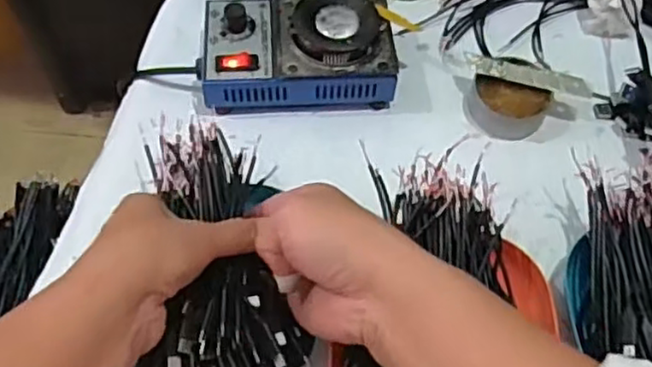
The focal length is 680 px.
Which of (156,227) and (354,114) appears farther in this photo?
(354,114)

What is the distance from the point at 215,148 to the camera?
1.488 ft

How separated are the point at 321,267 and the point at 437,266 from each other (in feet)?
0.184

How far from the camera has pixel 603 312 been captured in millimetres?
437

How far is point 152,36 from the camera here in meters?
0.581

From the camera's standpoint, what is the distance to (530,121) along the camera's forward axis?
0.540 metres

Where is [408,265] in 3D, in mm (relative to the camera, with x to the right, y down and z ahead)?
(40, 38, 327)

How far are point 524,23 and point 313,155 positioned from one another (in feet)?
0.799

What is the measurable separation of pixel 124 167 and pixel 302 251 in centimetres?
22.5

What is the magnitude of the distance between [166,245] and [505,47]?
1.216 ft

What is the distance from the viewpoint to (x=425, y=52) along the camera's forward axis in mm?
583

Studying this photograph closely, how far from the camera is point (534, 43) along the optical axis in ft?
1.944

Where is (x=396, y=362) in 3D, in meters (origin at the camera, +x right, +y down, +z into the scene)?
(0.034, 0.083, 0.328)

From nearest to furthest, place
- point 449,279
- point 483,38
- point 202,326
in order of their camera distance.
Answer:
point 449,279
point 202,326
point 483,38

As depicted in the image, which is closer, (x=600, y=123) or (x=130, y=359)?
(x=130, y=359)

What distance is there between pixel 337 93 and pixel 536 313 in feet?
0.710

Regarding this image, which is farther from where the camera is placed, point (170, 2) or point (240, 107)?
point (170, 2)

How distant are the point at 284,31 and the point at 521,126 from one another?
20.5 cm

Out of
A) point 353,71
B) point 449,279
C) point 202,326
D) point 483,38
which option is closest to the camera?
point 449,279

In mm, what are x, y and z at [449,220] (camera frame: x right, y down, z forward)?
(78, 22, 428)

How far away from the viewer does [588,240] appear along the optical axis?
1.515 ft

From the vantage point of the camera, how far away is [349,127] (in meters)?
0.537

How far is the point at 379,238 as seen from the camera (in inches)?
13.30
